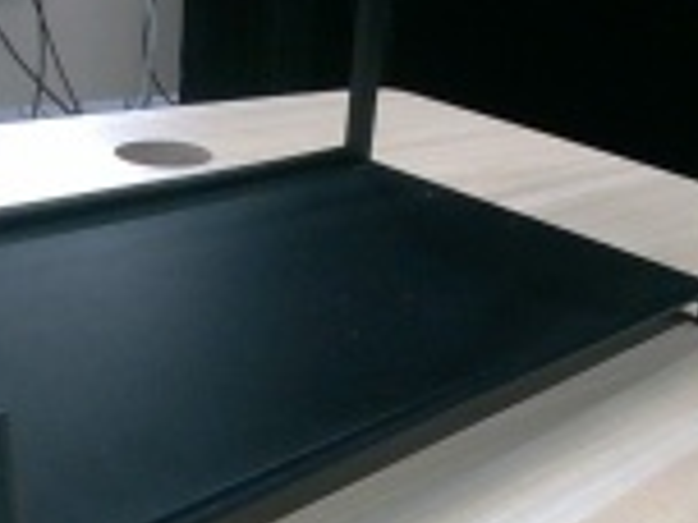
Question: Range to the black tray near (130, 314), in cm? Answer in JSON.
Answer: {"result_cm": 32.7}

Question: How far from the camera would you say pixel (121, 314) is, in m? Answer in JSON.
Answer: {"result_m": 0.327}

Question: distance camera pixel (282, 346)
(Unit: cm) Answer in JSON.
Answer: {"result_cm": 31.6}

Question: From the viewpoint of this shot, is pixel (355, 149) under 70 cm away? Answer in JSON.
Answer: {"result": true}

